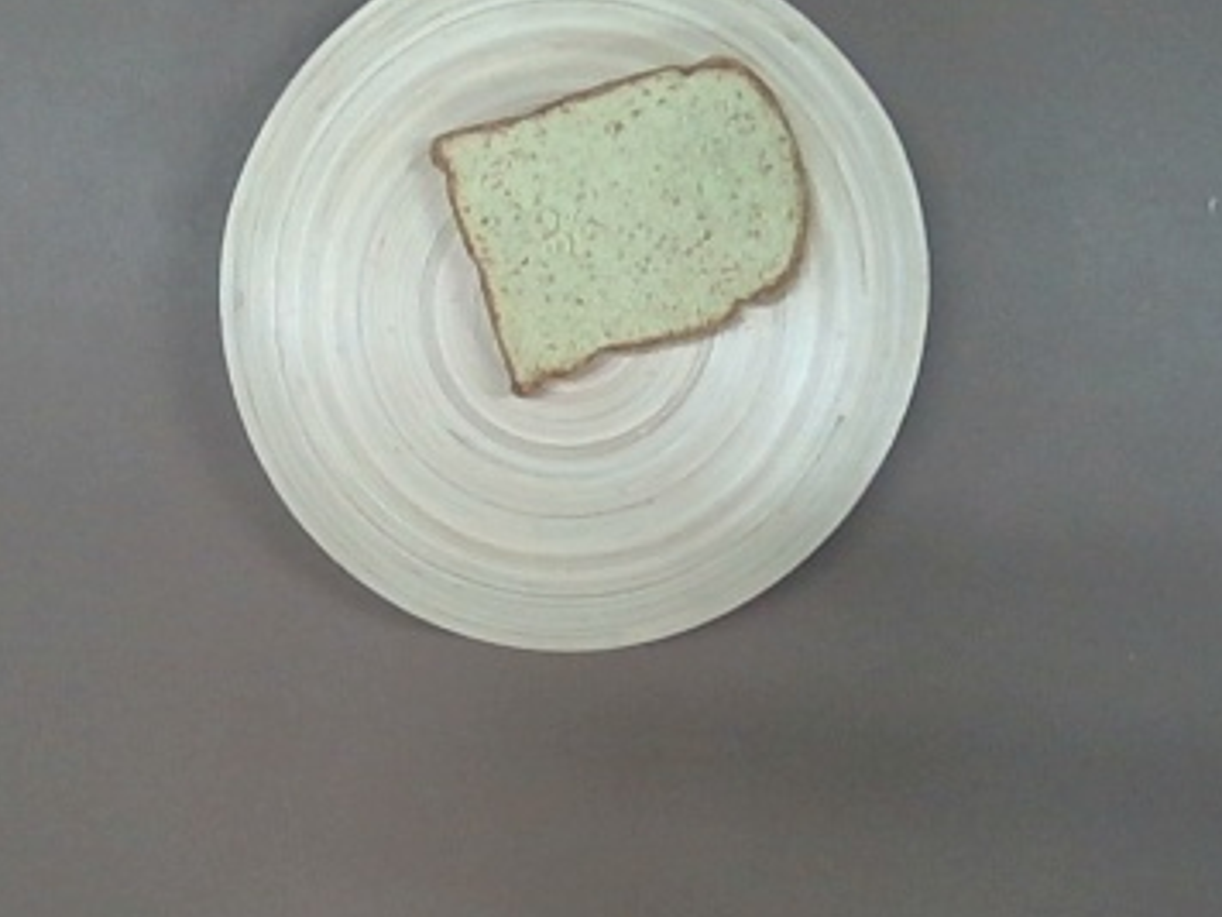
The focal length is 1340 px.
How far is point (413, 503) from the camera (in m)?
0.612
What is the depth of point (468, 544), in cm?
61.4
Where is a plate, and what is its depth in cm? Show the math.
Position in the image: (623, 506)
Edges: (320, 544), (825, 39)
Span in the image = √((825 − 320)² + (544 − 39)²) = 714 px
Physical span ≈ 30.6 cm
Distance from the camera = focal length × physical span / span in the image = 1340 × 30.6 / 714 = 57.4 cm
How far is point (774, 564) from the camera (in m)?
0.595
